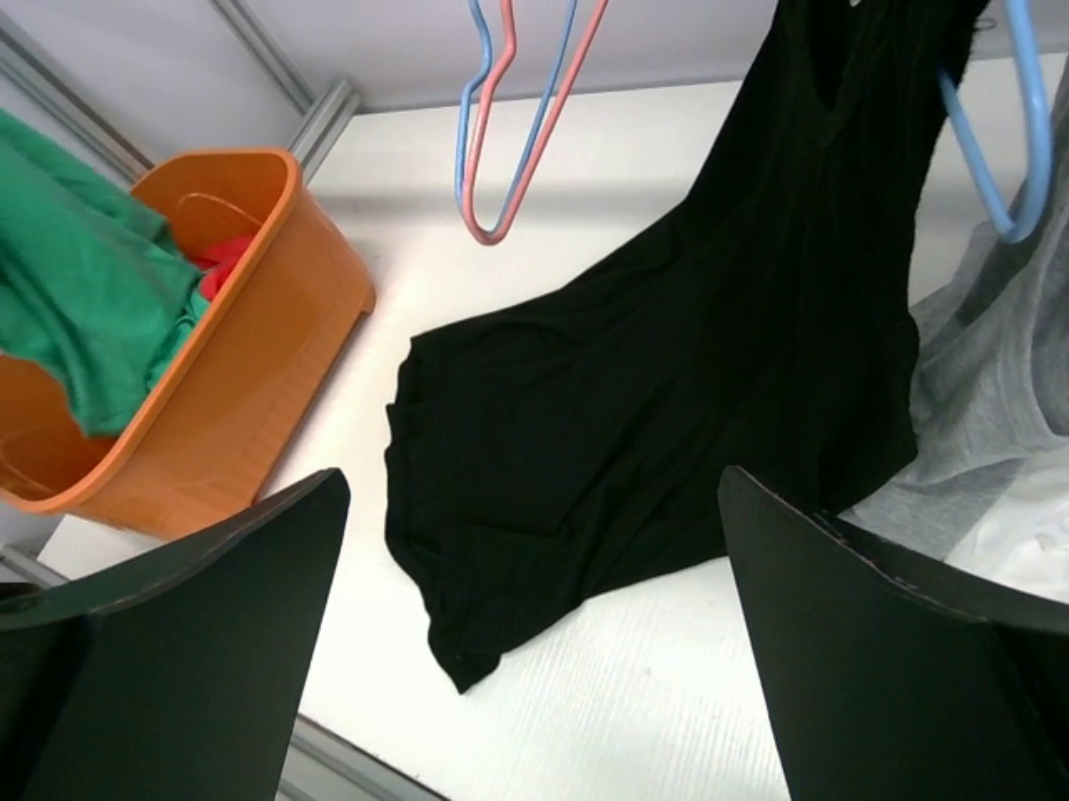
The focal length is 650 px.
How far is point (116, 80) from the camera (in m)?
0.78
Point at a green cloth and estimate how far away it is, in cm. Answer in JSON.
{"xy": [102, 304], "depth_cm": 59.2}
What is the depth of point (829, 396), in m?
0.35
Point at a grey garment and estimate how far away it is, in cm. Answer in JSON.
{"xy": [989, 399], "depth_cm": 29.5}
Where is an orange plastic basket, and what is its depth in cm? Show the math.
Location: (197, 451)
Opposite edges: (62, 511), (309, 195)
Apparent size = sqrt((309 - 62)**2 + (511 - 195)**2) = 401 px
Physical size ~ 33.1 cm
Depth = focal length * physical size / apparent size = 650 * 33.1 / 401 = 53.7 cm
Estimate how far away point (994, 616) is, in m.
0.07
